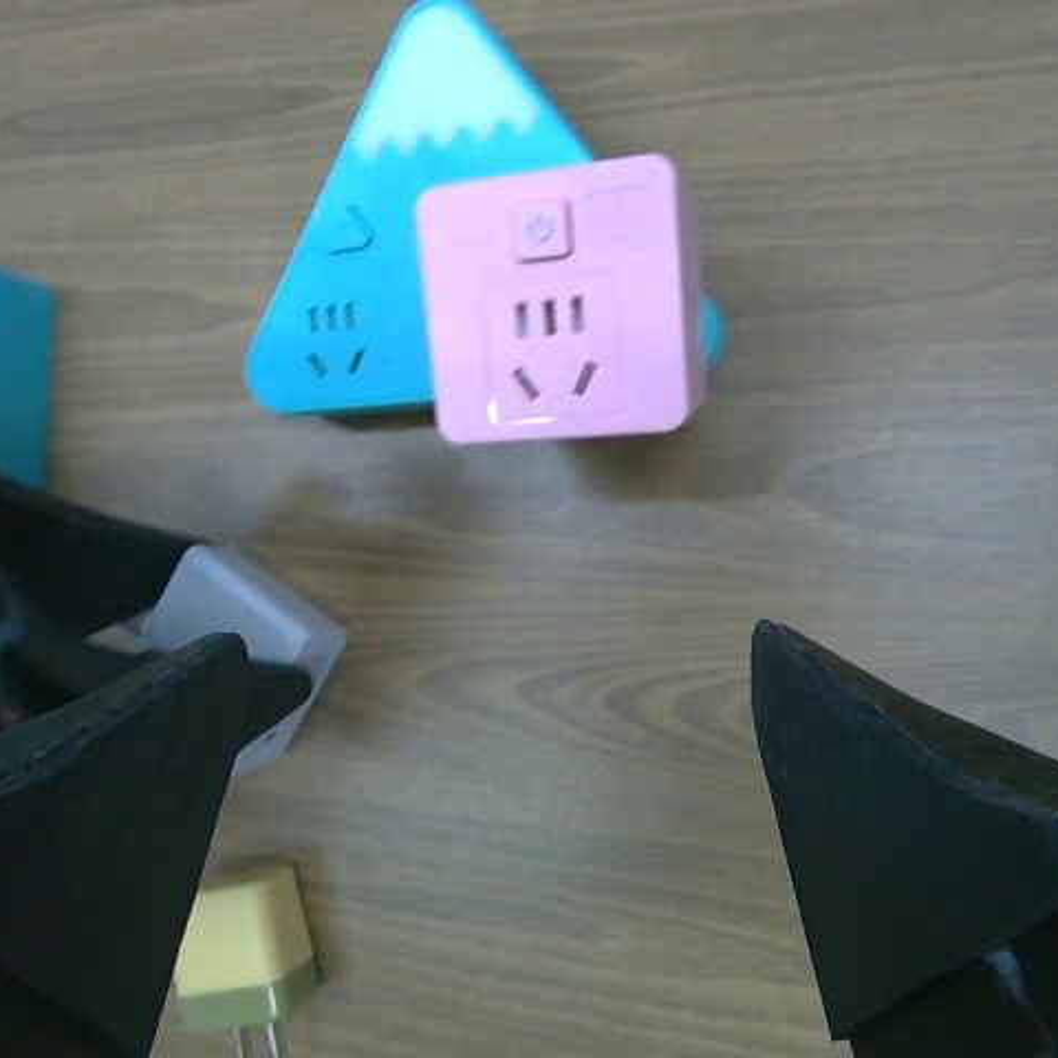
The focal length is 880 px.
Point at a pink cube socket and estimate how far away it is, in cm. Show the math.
Location: (563, 285)
Opposite edges: (551, 171), (578, 436)
Apparent size = sqrt((578 - 551)**2 + (436 - 171)**2) = 266 px
True size ~ 5.8 cm
Distance from the camera = focal length * true size / apparent size = 880 * 5.8 / 266 = 19.2 cm
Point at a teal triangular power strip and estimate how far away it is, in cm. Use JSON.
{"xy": [450, 111], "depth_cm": 25.1}
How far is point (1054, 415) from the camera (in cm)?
24.6
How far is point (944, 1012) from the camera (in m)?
0.080
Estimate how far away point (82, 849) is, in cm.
9.6
